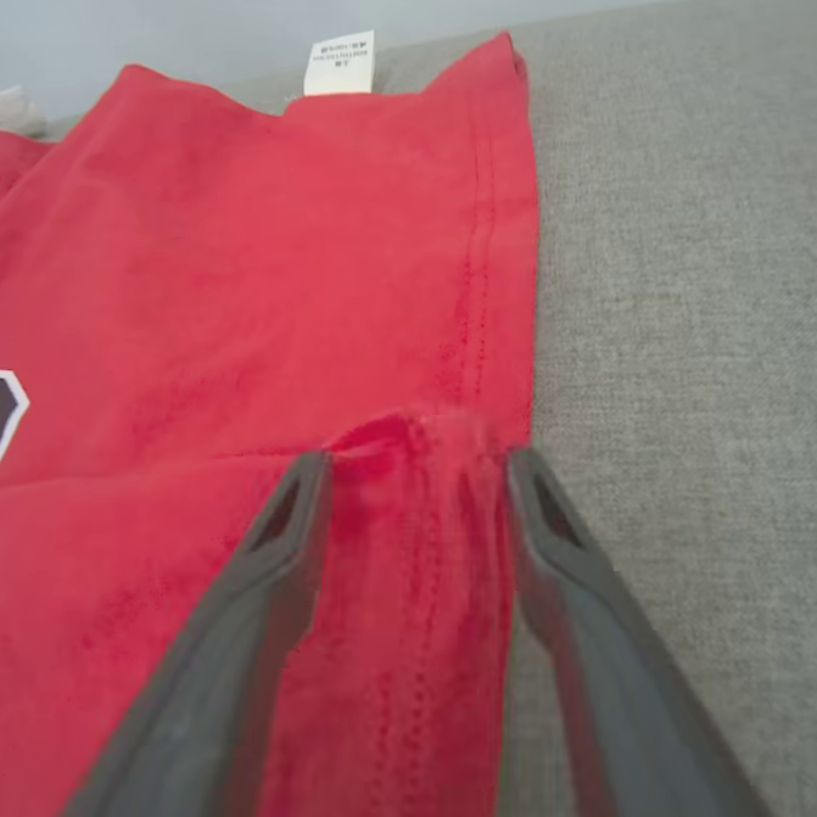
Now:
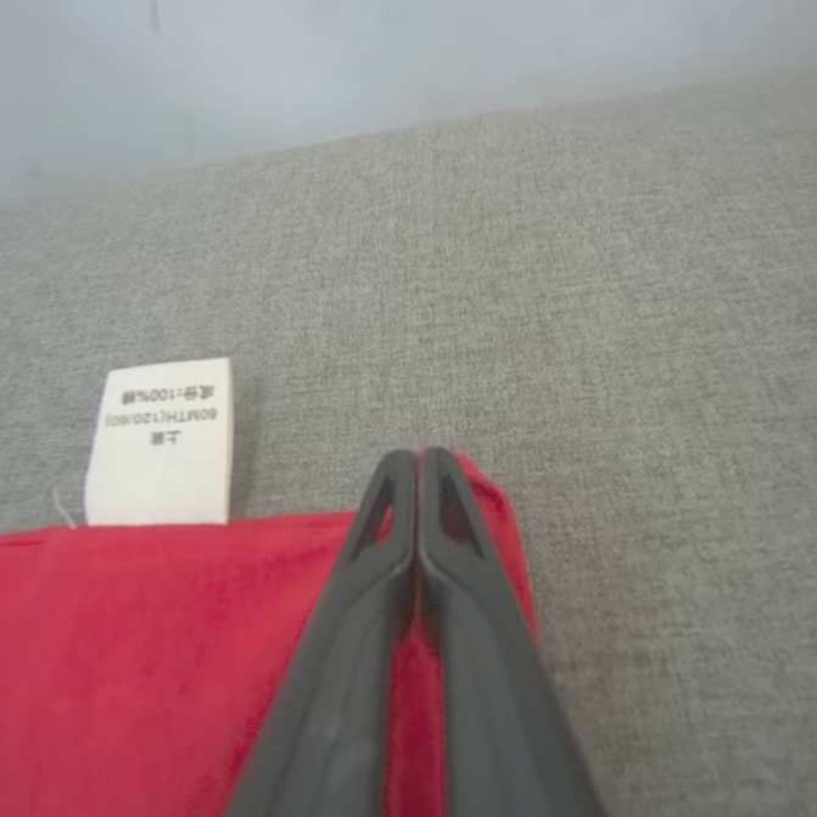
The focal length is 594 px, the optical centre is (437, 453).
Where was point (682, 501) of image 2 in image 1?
[705, 220]
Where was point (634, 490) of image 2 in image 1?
[672, 215]
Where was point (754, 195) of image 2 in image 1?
[799, 48]
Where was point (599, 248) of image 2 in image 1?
[670, 82]
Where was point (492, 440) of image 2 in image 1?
[573, 191]
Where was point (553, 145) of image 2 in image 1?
[644, 21]
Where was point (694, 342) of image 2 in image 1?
[732, 134]
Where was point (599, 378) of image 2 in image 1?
[657, 156]
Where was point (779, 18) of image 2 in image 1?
out of view
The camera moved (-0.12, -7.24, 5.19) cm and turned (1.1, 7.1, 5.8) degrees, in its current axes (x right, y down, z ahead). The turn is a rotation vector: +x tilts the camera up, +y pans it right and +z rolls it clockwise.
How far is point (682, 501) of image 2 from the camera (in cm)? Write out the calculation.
Match in image 1: (705, 220)
Lens distortion: small
Without the rotation = (705, 220) rotated by (-1.1, -7.1, -5.8) degrees = (597, 222)
Parallax in y = 222 - 501 = -279 px
Pixels from centre = 222 - 453 = -231 px
Depth = (focal length * move down - pixels from centre * move ahead) / parallax = (594 * (-7.24) - (-231) * 5.19) / (-279) = (-4300.56 - (-1198.89)) / (-279) = -3101.67 / (-279) = 11.1 cm
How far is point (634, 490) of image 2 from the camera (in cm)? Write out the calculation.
Match in image 1: (672, 215)
Lens distortion: small
Without the rotation = (672, 215) rotated by (-1.1, -7.1, -5.8) degrees = (566, 219)
Parallax in y = 219 - 490 = -271 px
Pixels from centre = 219 - 453 = -234 px
Depth = (focal length * move down - pixels from centre * move ahead) / parallax = (594 * (-7.24) - (-234) * 5.19) / (-271) = (-4300.56 - (-1214.46)) / (-271) = -3086.1 / (-271) = 11.4 cm
